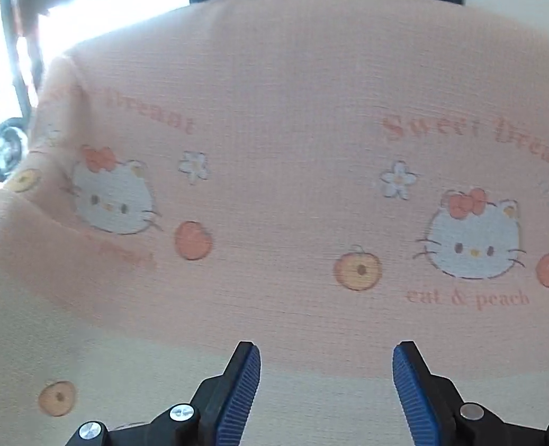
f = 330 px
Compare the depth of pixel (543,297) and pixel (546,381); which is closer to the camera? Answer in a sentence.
It's pixel (546,381).
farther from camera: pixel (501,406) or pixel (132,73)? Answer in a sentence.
That would be pixel (132,73).
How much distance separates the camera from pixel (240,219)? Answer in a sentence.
It's 0.54 meters away.
